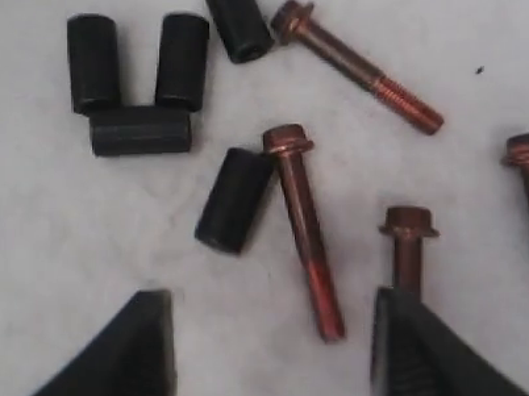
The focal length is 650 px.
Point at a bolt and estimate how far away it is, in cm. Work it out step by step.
Location: (286, 141)
Edges: (282, 125), (344, 334)
Size in the image = sqrt((344 - 282)^2 + (334 - 125)^2) = 218 px
Real size: about 7.1 cm
Depth = focal length * real size / size in the image = 650 * 7.1 / 218 = 21.2 cm
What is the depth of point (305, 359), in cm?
21.5
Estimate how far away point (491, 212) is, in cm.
22.5
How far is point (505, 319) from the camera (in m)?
0.220
